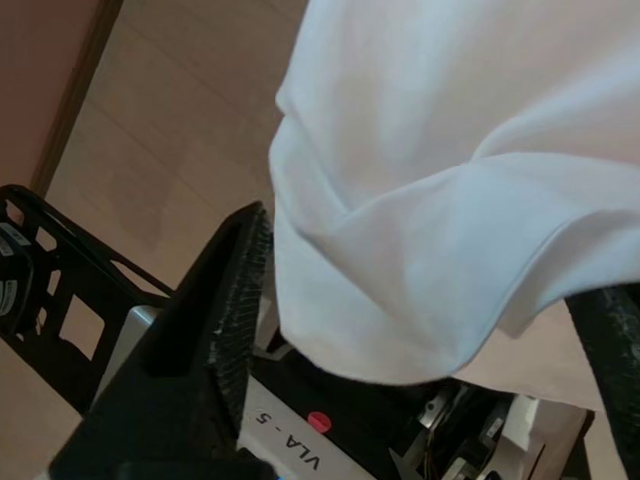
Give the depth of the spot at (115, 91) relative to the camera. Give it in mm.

The spot at (115, 91) sits about 1235 mm away.

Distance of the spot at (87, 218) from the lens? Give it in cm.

About 137.6 cm from the camera.

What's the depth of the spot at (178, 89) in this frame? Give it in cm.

111.8 cm from the camera.

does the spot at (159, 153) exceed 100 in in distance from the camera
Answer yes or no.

no

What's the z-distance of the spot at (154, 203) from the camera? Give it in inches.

Estimated at 48.3 in.

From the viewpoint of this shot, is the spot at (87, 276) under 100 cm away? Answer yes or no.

yes

